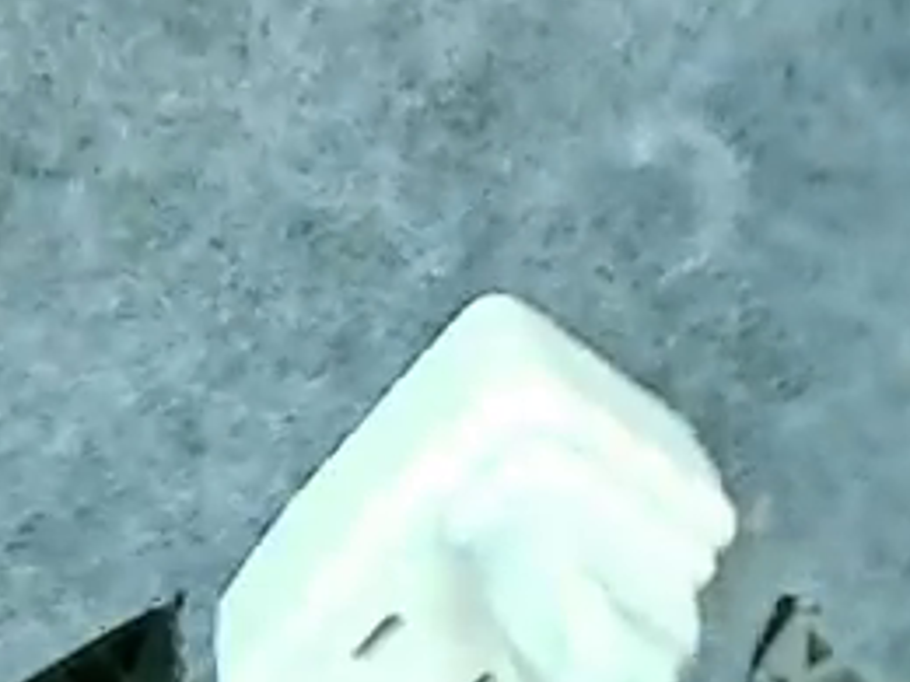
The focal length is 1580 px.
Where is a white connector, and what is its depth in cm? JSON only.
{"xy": [488, 575], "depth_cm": 14.3}
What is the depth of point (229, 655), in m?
0.161
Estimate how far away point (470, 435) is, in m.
0.143
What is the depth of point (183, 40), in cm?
14.4
